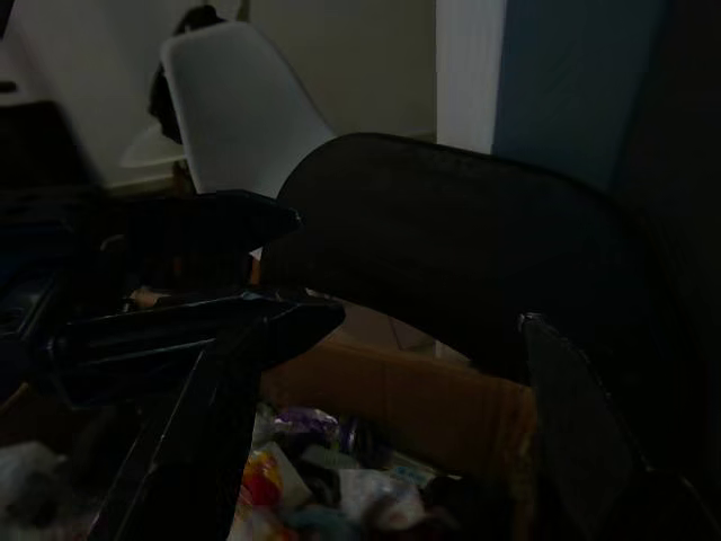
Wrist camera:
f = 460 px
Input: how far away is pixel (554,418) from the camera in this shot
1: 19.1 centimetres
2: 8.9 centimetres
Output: 2
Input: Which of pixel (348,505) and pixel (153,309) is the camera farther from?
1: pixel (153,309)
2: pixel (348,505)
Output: 2
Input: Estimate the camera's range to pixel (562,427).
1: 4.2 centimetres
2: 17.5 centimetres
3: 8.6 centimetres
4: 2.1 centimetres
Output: 3
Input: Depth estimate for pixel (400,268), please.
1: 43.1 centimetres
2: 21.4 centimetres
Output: 1
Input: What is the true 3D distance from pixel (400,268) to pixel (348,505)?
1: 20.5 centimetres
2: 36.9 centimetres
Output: 1
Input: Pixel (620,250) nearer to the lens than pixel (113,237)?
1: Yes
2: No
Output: 2
